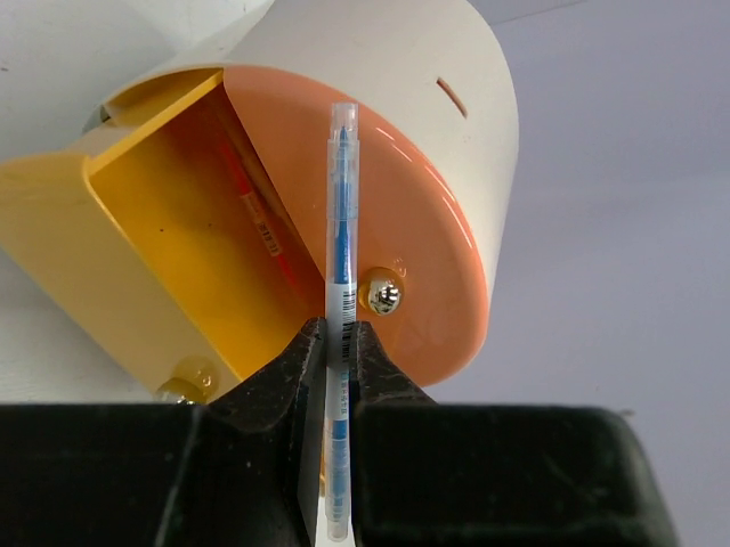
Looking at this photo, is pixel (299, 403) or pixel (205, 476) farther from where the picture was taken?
That would be pixel (299, 403).

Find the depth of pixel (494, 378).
Pixel (494, 378) sits about 610 mm away.

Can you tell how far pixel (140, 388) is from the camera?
Depth: 339 mm.

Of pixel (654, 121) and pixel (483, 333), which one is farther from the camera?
Pixel (654, 121) sits farther back.

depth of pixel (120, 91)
Approximately 204 mm.

